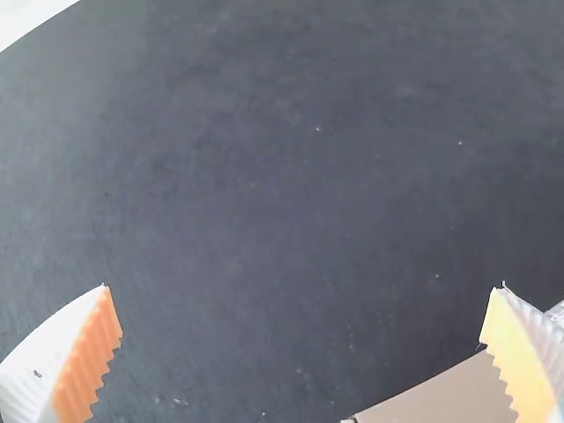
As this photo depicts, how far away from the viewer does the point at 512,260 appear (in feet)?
1.08

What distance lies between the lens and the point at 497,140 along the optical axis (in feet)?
1.24

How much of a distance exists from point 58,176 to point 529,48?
50.0 cm

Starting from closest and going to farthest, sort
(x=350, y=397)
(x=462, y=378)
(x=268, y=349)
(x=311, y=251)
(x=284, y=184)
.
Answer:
(x=462, y=378)
(x=350, y=397)
(x=268, y=349)
(x=311, y=251)
(x=284, y=184)

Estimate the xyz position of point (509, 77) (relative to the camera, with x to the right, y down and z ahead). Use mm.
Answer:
(197, -136, 410)

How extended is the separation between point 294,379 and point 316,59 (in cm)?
29.7

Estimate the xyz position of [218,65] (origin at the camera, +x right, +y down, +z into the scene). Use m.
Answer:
(-0.087, -0.157, 0.466)

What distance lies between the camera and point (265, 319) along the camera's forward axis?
0.34 m

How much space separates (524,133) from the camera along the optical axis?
378 mm

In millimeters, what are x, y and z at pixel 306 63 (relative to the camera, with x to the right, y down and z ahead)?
(2, -151, 449)

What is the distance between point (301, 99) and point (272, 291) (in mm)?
180

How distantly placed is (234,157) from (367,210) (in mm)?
123

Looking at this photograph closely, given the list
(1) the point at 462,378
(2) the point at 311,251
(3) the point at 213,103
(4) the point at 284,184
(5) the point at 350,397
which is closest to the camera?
(1) the point at 462,378

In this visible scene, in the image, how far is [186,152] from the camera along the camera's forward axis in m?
0.42

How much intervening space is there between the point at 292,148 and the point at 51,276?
24.2 cm

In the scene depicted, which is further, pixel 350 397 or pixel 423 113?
pixel 423 113

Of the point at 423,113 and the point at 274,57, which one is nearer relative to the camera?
the point at 423,113

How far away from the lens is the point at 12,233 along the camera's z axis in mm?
407

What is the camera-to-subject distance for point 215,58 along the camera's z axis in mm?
472

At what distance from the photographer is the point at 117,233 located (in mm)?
387

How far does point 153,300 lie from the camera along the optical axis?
0.35m

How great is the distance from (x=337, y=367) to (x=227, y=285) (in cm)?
10.1

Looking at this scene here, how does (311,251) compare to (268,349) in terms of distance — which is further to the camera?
(311,251)
